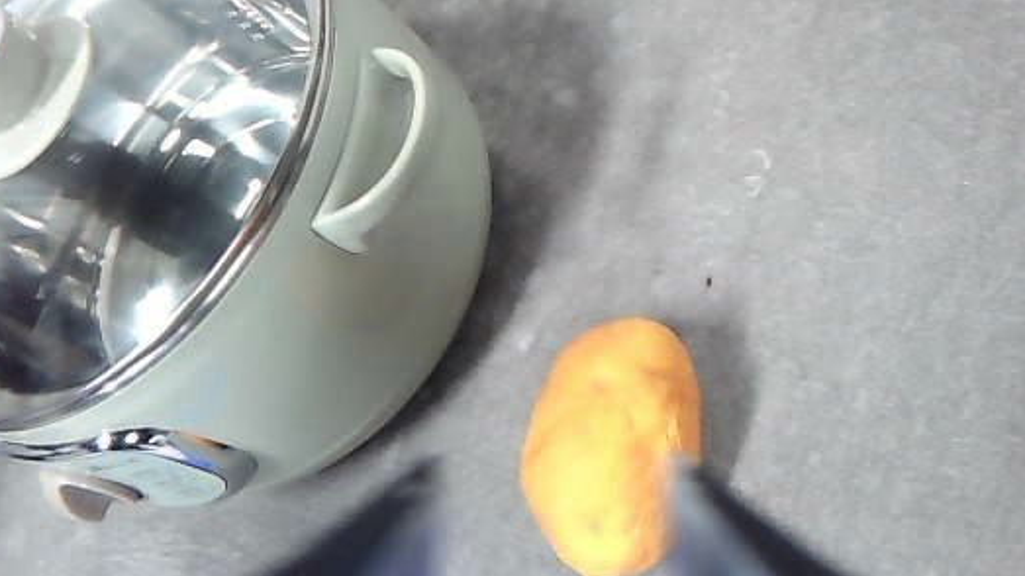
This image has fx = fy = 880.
**Question:** width of the potato? Reply in plain English.
**Answer:** About 2.1 inches across.

**Question:** Give me the longest visible dimension of the potato. Reply in plain English.
**Answer:** around 3.6 inches

